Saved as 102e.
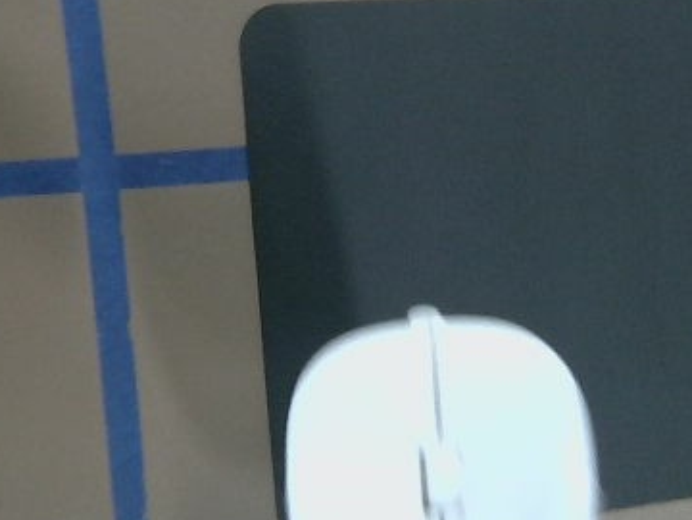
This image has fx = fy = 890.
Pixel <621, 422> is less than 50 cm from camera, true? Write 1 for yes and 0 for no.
1
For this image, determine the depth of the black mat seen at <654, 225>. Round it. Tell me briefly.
In this image, the depth of the black mat seen at <654, 225> is roughly 26 cm.
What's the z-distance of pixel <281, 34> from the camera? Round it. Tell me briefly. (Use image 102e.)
The range from the camera to pixel <281, 34> is 24 cm.
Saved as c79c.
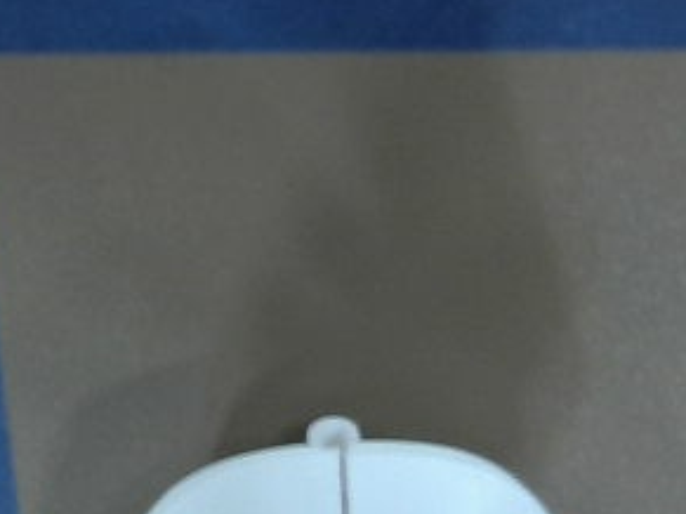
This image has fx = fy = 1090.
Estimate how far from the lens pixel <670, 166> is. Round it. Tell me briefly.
Measured from the camera, pixel <670, 166> is 12 cm away.
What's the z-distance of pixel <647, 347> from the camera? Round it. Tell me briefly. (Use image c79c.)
Pixel <647, 347> appears at a camera distance of 13 cm.
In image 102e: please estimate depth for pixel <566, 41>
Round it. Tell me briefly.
Pixel <566, 41> has a depth from the camera of 25 cm.
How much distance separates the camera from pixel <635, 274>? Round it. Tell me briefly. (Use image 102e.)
Measured from the camera, pixel <635, 274> is 27 cm away.
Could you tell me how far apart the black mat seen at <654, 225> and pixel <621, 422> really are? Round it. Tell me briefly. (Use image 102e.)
The black mat seen at <654, 225> and pixel <621, 422> are 6 cm apart.
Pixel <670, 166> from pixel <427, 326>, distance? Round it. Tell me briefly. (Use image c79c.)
The distance separating pixel <670, 166> and pixel <427, 326> is roughly 3 cm.
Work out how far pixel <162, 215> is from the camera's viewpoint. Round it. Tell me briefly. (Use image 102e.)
The camera is separated from pixel <162, 215> by 25 cm.
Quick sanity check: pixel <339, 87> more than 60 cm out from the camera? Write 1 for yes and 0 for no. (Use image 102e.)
0
